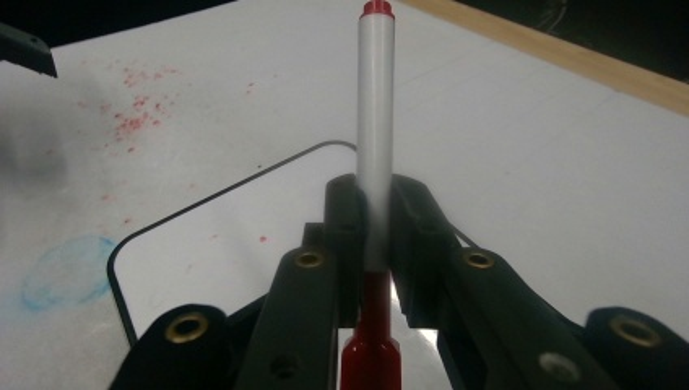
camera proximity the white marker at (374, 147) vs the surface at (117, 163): the white marker at (374, 147)
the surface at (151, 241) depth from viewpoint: 192 mm
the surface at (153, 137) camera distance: 258 mm
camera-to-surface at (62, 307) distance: 171 mm
